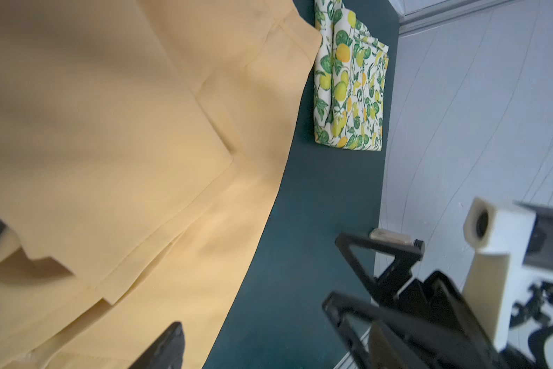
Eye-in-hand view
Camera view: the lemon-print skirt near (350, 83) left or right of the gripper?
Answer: For the lemon-print skirt near (350, 83), it's right.
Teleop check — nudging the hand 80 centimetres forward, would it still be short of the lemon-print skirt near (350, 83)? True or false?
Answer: false
